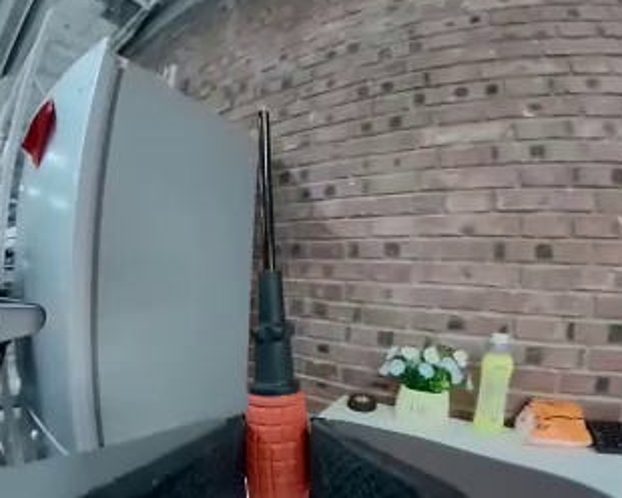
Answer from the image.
Who's closer to the camera, the point at 546,412 or the screwdriver at 273,458?
the screwdriver at 273,458

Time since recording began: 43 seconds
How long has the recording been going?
43 seconds

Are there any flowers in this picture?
Yes, there is a small pot of flowers near the wall.

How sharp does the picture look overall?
Somewhat soft and low-resolution

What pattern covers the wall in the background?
Brickwork with scattered dark patches

